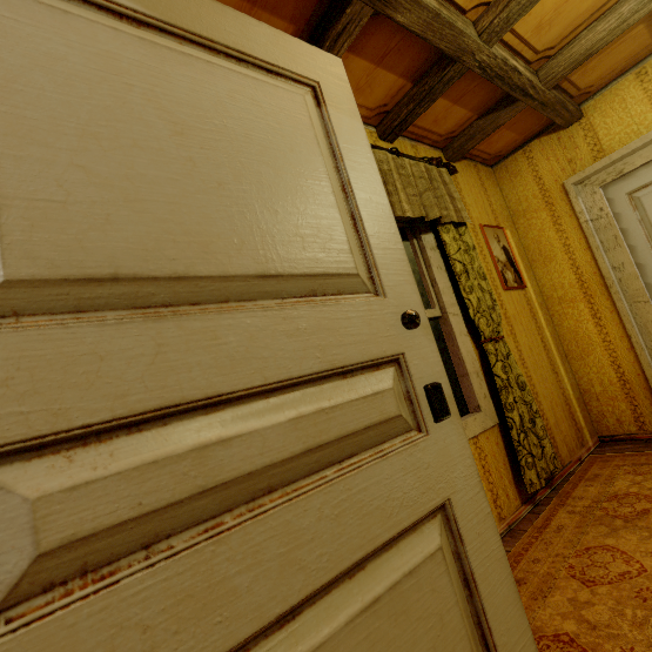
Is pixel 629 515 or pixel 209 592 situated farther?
pixel 629 515

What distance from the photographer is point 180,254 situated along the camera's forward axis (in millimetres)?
708

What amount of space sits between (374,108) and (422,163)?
513mm

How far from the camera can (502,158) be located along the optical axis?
377 cm

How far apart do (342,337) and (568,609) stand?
5.14 feet

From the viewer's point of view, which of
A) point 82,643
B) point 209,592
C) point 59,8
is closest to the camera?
point 82,643

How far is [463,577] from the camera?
2.87 ft

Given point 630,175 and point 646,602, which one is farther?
point 630,175

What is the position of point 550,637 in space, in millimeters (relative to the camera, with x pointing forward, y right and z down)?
(1364, 833, 1151)

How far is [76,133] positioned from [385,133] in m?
2.51

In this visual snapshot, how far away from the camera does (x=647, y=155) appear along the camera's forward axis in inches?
113

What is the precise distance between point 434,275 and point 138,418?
7.85 feet

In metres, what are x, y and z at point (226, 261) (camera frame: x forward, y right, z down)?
(0.76, -0.20, -0.13)

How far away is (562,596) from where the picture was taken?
5.09 ft

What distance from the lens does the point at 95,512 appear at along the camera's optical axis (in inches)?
20.8

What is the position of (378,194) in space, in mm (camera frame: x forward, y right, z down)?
(1118, 161, -396)

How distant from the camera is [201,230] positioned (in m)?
0.75

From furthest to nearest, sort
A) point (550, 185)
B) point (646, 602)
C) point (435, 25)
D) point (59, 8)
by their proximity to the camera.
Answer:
point (550, 185) > point (435, 25) > point (646, 602) > point (59, 8)

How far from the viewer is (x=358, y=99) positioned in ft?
8.24

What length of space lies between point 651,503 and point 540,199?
269 centimetres

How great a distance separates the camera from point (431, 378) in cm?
100

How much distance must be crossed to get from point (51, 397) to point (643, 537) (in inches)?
97.0

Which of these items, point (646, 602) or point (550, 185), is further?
point (550, 185)
